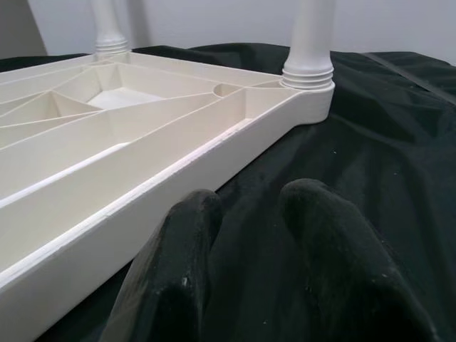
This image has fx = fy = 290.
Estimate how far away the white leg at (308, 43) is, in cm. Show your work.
True size ≈ 3.1 cm
Edges: (291, 42), (330, 45)
Size in the image = √((330 - 291)² + (45 - 42)²) = 39 px
Distance = focal length × true size / size in the image = 290 × 3.1 / 39 = 23.1 cm
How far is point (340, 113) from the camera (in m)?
0.263
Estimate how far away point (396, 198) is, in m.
0.160
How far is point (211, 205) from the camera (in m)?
0.086
